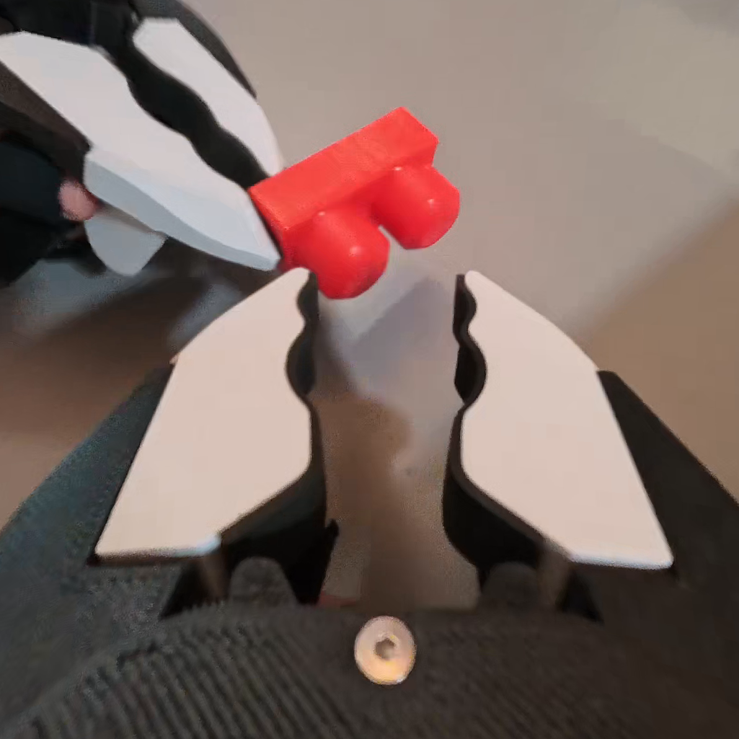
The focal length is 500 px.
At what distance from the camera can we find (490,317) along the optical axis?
0.108m

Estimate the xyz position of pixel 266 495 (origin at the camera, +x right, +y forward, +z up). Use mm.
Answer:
(-14, 73, -17)

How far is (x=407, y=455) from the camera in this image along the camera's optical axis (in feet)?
0.583

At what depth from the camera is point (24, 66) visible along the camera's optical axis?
0.125 metres

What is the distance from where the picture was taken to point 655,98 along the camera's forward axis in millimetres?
234

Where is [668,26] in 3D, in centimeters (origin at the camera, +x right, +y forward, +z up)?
(17.3, 25.6, 19.8)

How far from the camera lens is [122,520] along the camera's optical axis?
0.233ft

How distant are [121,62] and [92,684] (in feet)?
0.570

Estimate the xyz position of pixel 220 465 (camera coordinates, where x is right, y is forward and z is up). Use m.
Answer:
(-0.022, 0.078, -0.013)

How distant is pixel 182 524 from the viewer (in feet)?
0.231

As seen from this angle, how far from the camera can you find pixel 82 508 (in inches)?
2.84

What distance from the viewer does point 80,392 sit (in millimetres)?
204

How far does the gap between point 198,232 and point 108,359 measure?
0.317 feet

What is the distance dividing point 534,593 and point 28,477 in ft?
0.632

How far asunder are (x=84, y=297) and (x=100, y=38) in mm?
109

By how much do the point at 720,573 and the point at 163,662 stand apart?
0.065 m

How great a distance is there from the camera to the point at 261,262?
0.148 meters
